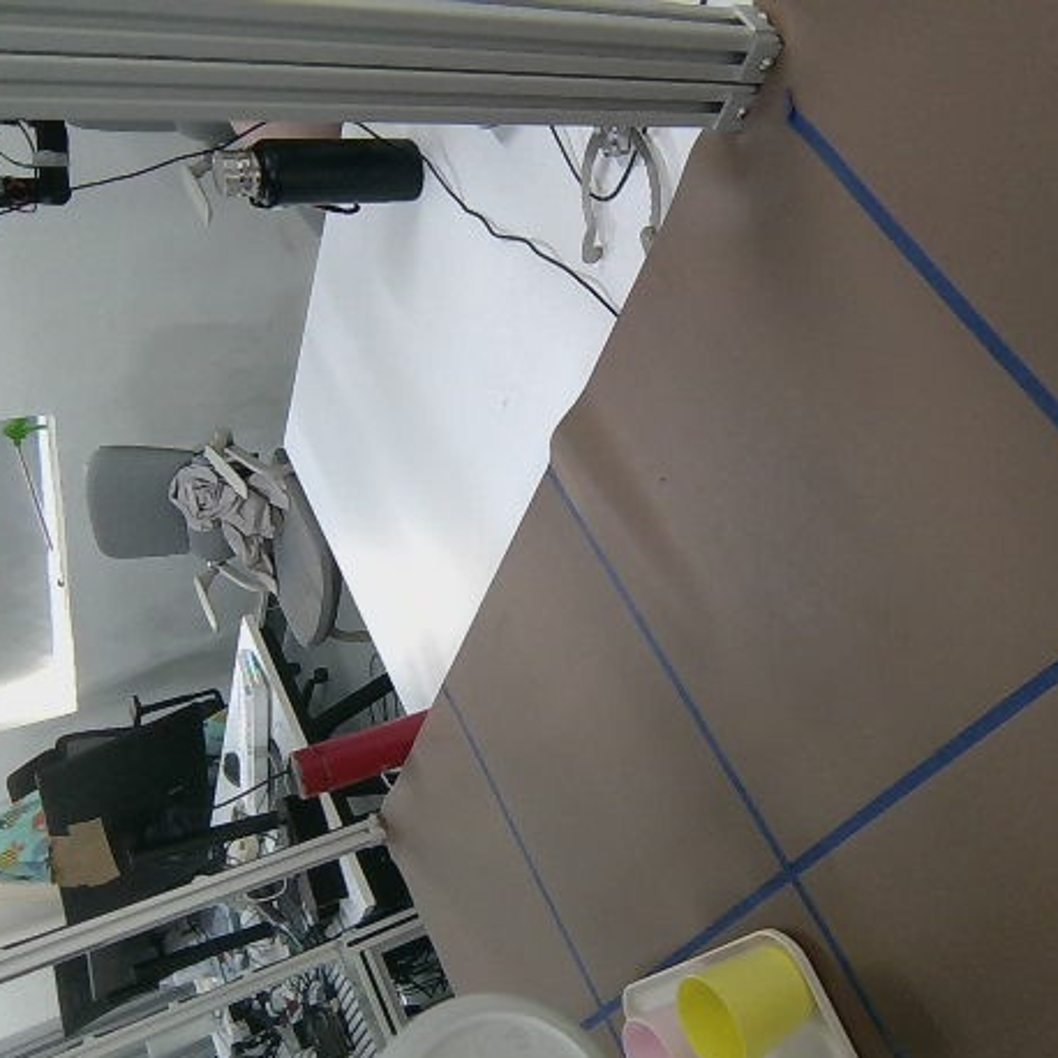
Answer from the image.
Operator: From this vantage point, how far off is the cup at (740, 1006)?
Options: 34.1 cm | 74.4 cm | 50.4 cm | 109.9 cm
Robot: 74.4 cm
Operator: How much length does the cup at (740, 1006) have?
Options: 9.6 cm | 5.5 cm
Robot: 9.6 cm
